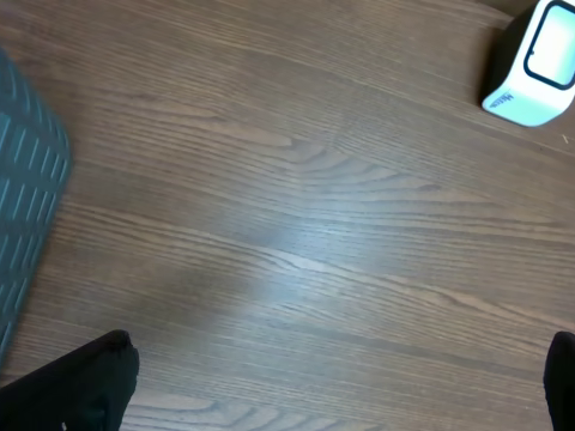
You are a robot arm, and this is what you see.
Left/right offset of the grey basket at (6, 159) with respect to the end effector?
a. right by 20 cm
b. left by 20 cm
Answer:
b
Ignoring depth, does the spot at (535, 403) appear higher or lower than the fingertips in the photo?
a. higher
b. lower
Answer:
b
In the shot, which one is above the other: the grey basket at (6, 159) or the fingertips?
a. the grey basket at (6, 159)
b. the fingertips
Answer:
a
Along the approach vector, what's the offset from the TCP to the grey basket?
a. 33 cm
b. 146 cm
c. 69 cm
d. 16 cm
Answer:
d
